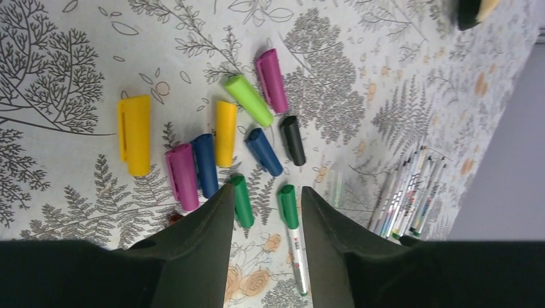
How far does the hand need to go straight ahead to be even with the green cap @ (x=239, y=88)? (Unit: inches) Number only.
2.2

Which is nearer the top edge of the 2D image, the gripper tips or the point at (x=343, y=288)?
the gripper tips

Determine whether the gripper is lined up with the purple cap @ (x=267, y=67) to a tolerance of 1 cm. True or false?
false

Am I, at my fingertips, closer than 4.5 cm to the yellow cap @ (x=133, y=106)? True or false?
false

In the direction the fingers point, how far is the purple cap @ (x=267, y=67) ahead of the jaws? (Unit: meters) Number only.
0.074

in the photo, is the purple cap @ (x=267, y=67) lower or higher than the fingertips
higher

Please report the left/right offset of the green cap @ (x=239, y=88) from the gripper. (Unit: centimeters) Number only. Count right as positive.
-1.9

